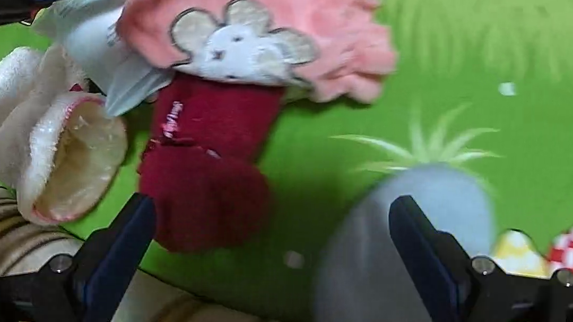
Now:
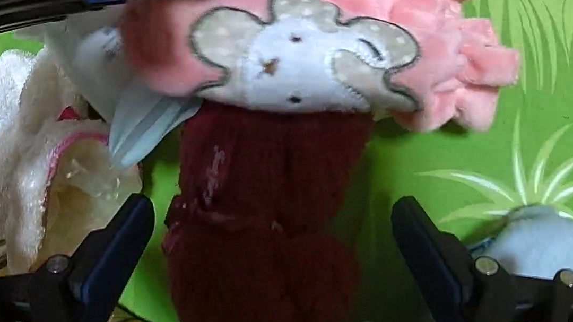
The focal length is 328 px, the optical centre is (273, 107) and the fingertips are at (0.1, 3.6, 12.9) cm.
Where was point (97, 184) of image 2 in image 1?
[95, 138]
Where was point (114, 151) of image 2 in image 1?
[109, 109]
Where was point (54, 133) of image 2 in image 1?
[67, 97]
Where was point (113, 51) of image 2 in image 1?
[113, 41]
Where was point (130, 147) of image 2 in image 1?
[121, 106]
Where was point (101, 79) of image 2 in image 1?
[102, 60]
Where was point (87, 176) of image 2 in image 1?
[88, 130]
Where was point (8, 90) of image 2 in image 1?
[20, 77]
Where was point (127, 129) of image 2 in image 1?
[119, 94]
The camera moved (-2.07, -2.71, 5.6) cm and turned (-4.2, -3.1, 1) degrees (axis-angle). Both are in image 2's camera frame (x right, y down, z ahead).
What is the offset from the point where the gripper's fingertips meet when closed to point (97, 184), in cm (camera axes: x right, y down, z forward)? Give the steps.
In image 1: (95, 138)
Lens distortion: noticeable, but triangulation still works here
With the camera's turn undone = (95, 138) rotated by (4.2, 3.1, -1) degrees = (118, 116)
Shift in y = 116 - 184 = -68 px
Pixels from centre = 116 - 107 = 9 px
Depth = (focal length * move down - pixels from centre * move ahead) / shift = (328 * (-2.71) - 9 * 5.6) / (-68) = (-888.88 - 50.4) / (-68) = -939.28 / (-68) = 13.8 cm
Right of the camera ≈ -8.4 cm
Down from the camera ≈ 3.7 cm
From the fingertips = (right, down, depth) - fingertips = (-8.4, 3.7, 13.8) - (0.1, 3.6, 12.9) = (-8.5, 0.1, 0.9) cm
Between the fingers? no
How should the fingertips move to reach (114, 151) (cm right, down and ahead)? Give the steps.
In image 1: (109, 109)
Lens distortion: noticeable, but triangulation still works here
With the camera's turn undone = (109, 109) rotated by (4.2, 3.1, -1) degrees = (130, 88)
Shift in y = 88 - 151 = -63 px
Pixels from centre = 88 - 107 = -19 px
Depth = (focal length * move down - pixels from centre * move ahead) / shift = (328 * (-2.71) - (-19) * 5.6) / (-63) = (-888.88 - (-106.4)) / (-63) = -782.48 / (-63) = 12.4 cm
Right of the camera ≈ -6.6 cm
Down from the camera ≈ 1.8 cm
From the fingertips = (right, down, depth) - fingertips = (-6.6, 1.8, 12.4) - (0.1, 3.6, 12.9) = (-6.7, -1.8, -0.5) cm
Between the fingers? no
